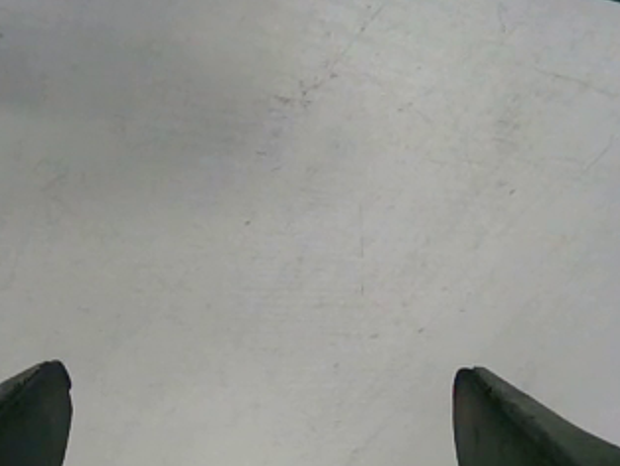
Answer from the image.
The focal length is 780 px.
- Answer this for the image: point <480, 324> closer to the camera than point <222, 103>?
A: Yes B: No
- B: No
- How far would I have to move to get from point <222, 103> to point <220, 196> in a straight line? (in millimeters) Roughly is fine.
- 32 millimetres
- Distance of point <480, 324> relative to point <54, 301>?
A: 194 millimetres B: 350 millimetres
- A: 194 millimetres
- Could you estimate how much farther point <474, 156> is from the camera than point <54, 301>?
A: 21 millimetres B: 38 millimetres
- B: 38 millimetres
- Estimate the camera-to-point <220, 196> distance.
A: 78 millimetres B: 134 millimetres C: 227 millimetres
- C: 227 millimetres
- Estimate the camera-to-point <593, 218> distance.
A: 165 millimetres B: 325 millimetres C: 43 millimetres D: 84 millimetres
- B: 325 millimetres
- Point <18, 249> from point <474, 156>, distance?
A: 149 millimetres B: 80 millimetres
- A: 149 millimetres
